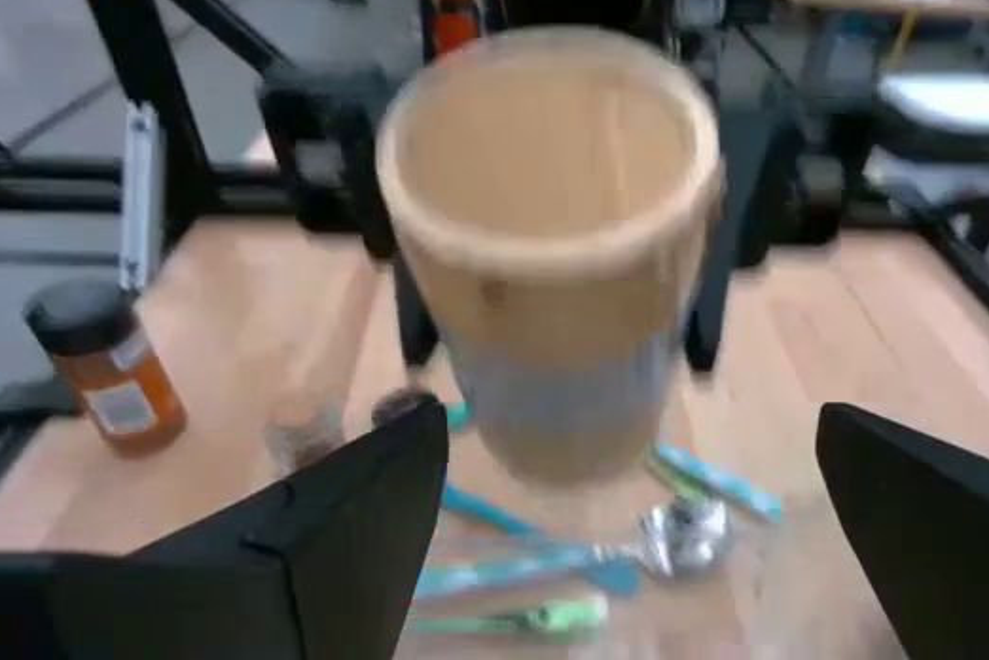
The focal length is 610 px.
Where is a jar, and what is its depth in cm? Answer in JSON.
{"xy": [82, 319], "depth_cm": 31.5}
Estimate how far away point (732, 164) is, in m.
0.162
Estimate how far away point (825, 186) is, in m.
0.190
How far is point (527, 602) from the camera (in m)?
0.323
